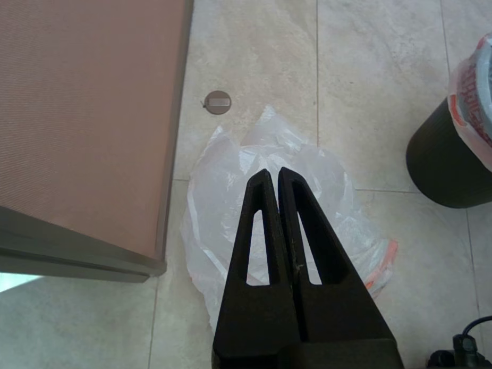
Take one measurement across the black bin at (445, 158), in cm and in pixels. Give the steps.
True size ≈ 18.8 cm
Edges: (418, 128), (486, 203)
Size in the image = √((486 − 418)² + (203 − 128)²) = 101 px
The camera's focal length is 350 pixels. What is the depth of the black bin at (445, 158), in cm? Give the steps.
Distance from the camera = focal length × true size ÷ size in the image = 350 × 18.8 ÷ 101 = 65.1 cm
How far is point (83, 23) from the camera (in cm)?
31.3
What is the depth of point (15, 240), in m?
0.230
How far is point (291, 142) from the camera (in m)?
0.727
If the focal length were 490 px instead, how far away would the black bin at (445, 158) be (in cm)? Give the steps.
Distance from the camera = focal length × true size ÷ size in the image = 490 × 18.8 ÷ 101 = 91.2 cm
